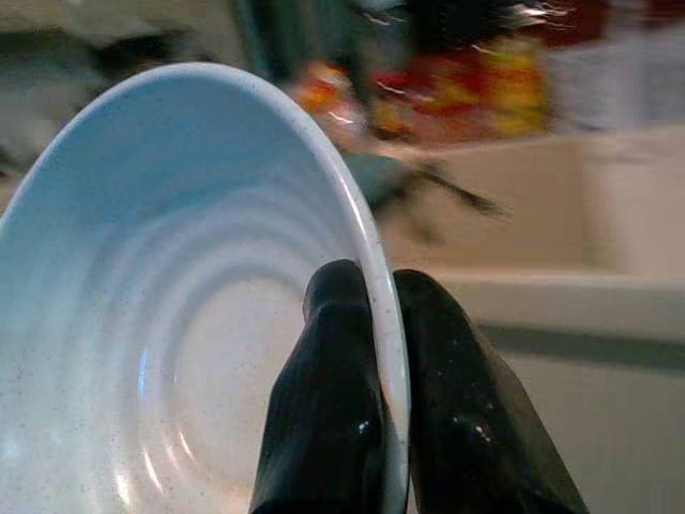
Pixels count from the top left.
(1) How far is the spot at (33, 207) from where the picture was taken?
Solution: 0.137 m.
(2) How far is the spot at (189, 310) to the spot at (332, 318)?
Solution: 0.095 m.
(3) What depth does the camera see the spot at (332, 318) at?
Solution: 0.068 m.
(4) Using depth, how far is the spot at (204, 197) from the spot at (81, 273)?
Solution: 0.055 m.
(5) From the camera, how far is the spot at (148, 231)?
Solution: 0.150 m.
